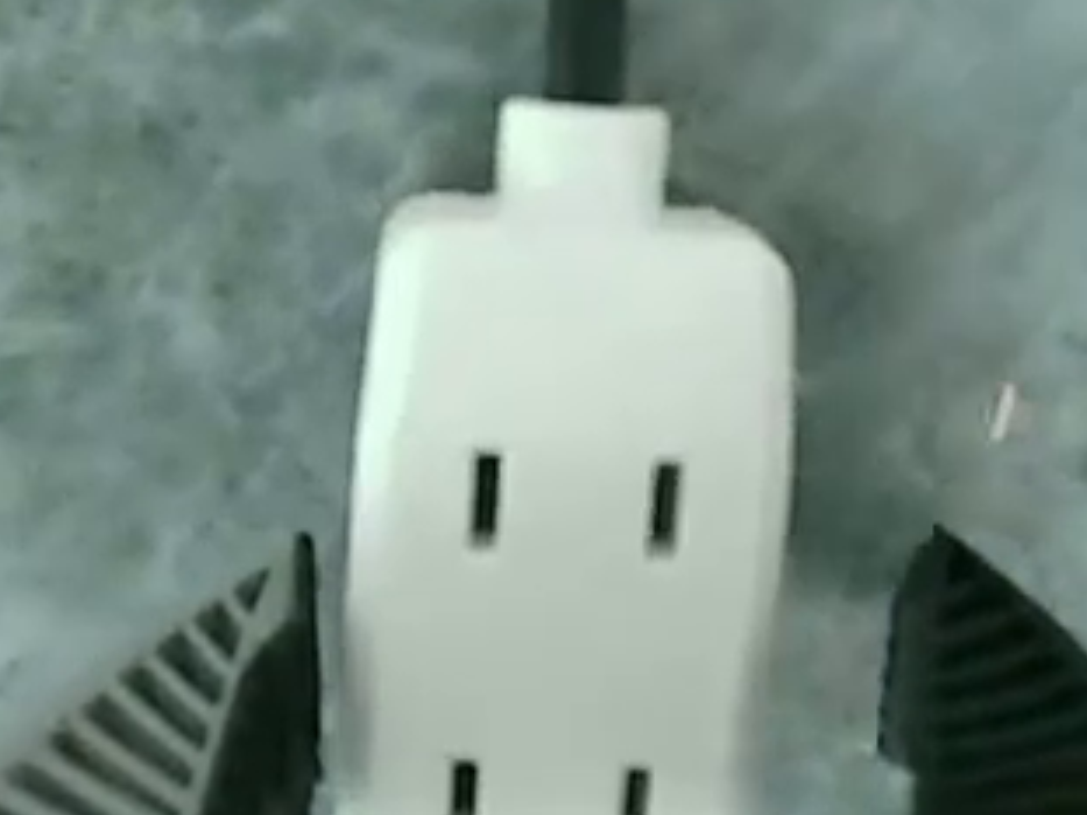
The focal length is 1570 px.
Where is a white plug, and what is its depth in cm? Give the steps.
Position in the image: (574, 435)
Opposite edges: (351, 498), (783, 527)
Size in pixels = √((783 − 351)² + (527 − 498)²) = 433 px
Real size ≈ 3.0 cm
Depth = focal length × real size ÷ size in pixels = 1570 × 3.0 ÷ 433 = 10.9 cm
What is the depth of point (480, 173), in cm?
12.3
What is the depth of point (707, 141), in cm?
12.3
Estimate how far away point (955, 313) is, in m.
0.125
